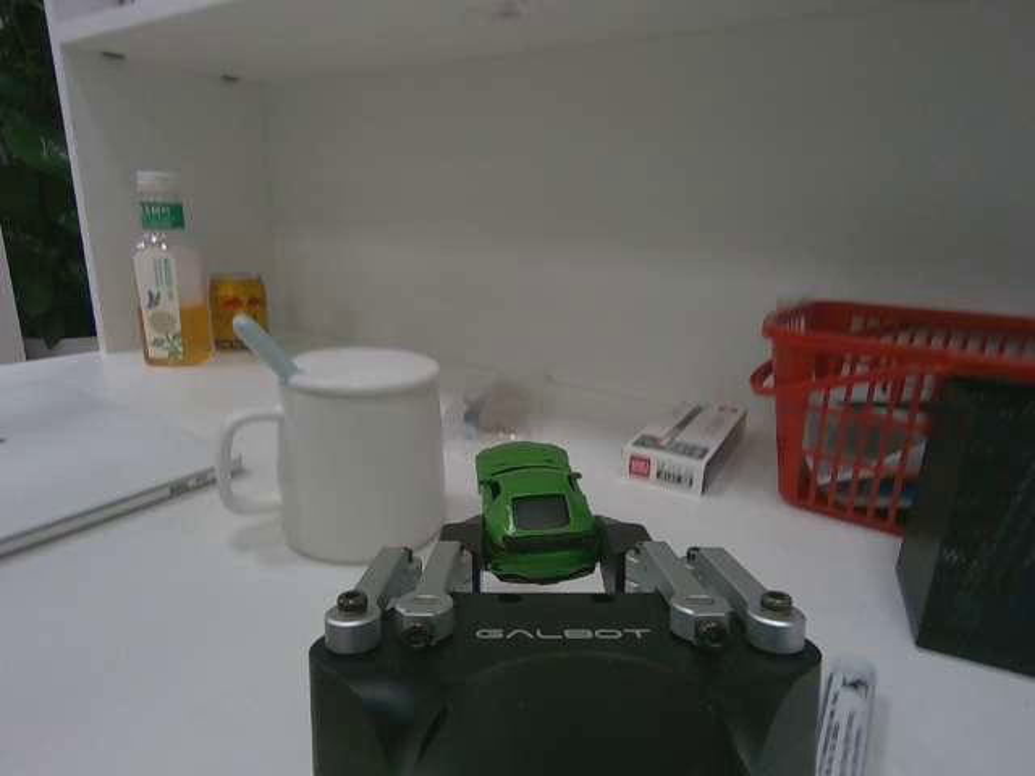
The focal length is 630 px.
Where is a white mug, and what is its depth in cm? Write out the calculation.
Location: (358, 416)
Edge pixels: (215, 459), (441, 452)
Apparent size = √((441 - 215)² + (459 - 452)²) = 226 px
Real size ≈ 11.1 cm
Distance from the camera = focal length · real size / apparent size = 630 · 11.1 / 226 = 30.9 cm
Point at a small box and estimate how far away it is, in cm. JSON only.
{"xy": [681, 451], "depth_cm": 42.6}
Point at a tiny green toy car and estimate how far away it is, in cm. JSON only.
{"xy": [537, 518], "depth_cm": 20.1}
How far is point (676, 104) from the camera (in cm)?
53.6
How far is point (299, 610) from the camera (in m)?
0.282
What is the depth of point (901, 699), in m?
0.240
